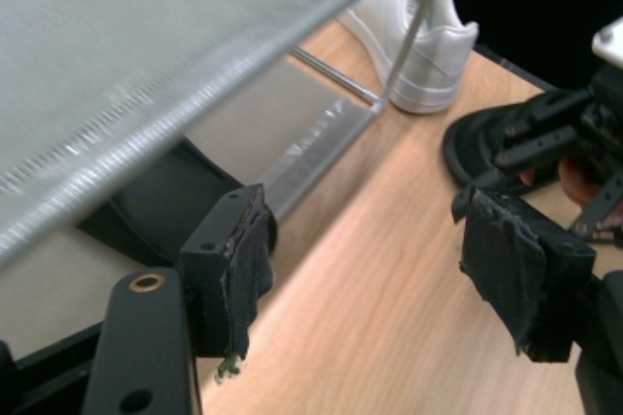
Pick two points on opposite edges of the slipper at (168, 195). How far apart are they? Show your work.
Actual span ≈ 9.8 cm
Opposite edges: (119, 252), (203, 155)
Span in the image = √((203 − 119)² + (252 − 155)²) = 128 px
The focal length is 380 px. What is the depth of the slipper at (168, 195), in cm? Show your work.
Depth = focal length × actual span / span in the image = 380 × 9.8 / 128 = 29.1 cm
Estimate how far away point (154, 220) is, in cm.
28.4
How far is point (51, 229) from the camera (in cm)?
11.1
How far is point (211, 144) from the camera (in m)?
0.36
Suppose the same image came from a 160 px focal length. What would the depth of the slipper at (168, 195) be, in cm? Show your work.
Depth = focal length × actual span / span in the image = 160 × 9.8 / 128 = 12.2 cm
